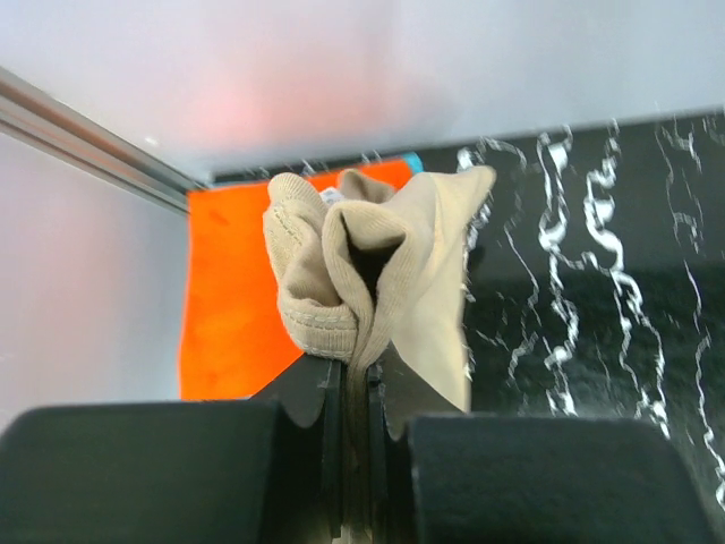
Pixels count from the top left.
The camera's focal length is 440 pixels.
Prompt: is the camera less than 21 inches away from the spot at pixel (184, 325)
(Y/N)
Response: Y

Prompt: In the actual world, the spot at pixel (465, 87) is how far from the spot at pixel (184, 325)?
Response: Roughly 12.5 inches in a straight line.

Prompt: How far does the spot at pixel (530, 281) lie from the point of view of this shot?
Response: Roughly 14.9 inches from the viewpoint.

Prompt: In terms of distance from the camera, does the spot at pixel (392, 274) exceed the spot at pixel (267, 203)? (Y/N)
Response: N

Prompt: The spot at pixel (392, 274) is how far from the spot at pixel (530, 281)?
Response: approx 11.7 inches

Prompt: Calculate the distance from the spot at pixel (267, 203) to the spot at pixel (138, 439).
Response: My estimate is 16.1 inches.

